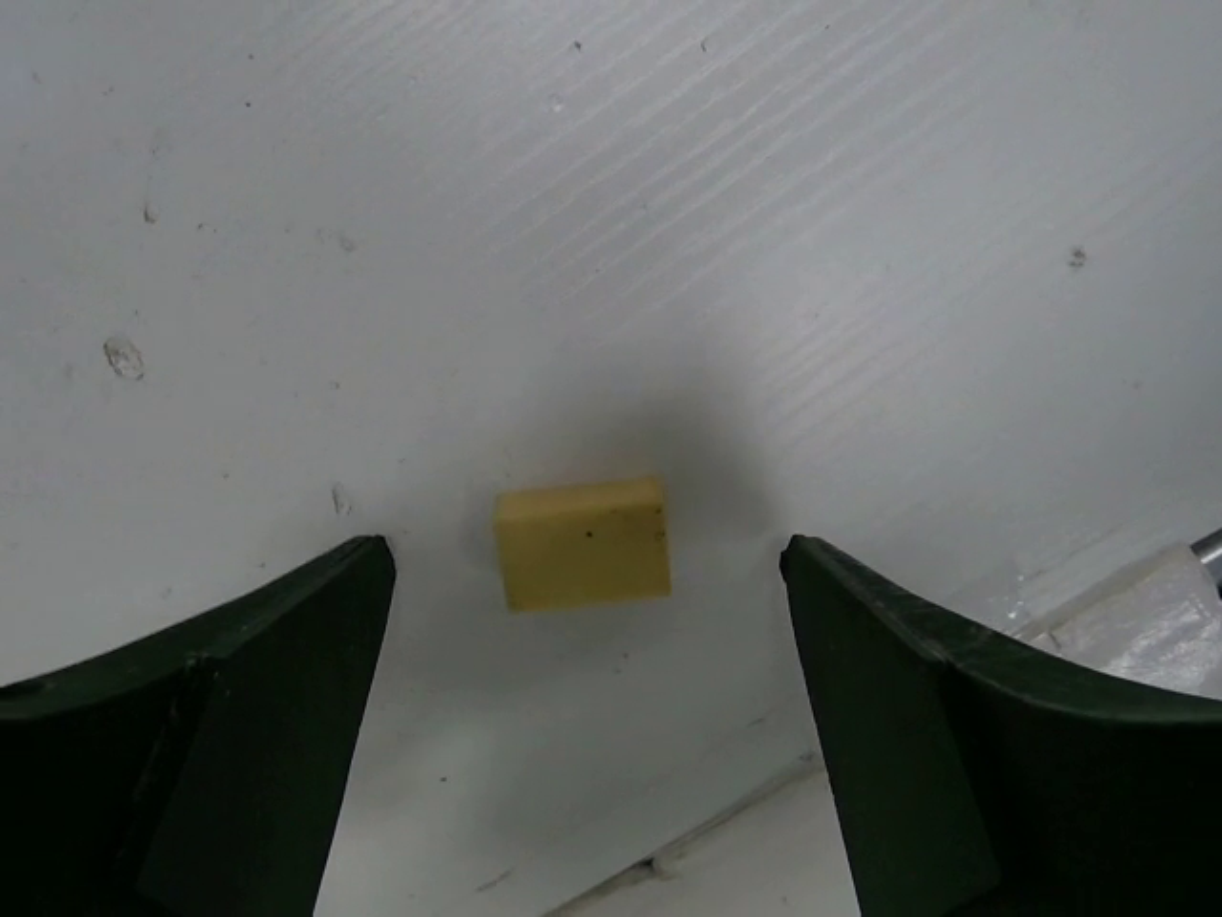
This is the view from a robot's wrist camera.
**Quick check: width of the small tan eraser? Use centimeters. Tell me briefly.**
About 3.2 centimetres.

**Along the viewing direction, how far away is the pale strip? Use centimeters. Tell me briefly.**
About 16.5 centimetres from the camera.

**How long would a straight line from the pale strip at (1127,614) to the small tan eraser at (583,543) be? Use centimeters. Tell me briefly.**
Around 12.4 centimetres, point to point.

